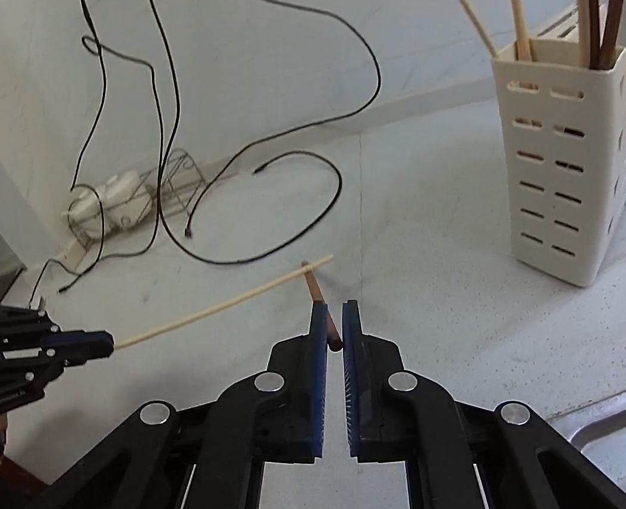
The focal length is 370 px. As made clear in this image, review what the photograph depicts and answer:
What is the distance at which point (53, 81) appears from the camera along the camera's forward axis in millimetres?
527

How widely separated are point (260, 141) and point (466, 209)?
0.38 m

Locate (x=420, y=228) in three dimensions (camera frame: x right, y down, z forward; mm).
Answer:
(104, -24, 346)

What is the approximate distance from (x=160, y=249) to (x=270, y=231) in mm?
207

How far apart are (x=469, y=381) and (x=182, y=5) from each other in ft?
1.95

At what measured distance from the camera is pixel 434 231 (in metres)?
0.34

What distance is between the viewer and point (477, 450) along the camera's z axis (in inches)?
2.67

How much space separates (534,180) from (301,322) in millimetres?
223

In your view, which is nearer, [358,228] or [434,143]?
[358,228]

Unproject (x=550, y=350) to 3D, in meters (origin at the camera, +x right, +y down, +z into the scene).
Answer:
(0.161, 0.070, 0.207)

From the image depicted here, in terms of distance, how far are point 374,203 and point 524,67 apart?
10.21 inches

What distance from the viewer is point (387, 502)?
18.5cm

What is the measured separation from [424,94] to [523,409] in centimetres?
52.8

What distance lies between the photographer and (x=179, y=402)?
30.7 centimetres

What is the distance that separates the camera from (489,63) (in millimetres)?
454

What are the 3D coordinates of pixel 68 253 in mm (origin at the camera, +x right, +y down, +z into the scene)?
(-509, 10, 640)

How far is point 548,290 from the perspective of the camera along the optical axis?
0.782ft

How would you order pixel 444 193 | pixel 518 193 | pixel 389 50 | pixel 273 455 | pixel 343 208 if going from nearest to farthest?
pixel 273 455 → pixel 518 193 → pixel 444 193 → pixel 343 208 → pixel 389 50

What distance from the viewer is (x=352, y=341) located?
10.0cm

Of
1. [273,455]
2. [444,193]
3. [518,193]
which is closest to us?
[273,455]

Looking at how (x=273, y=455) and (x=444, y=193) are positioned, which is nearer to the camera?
(x=273, y=455)

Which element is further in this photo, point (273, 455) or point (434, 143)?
point (434, 143)

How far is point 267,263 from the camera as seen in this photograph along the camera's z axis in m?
0.41
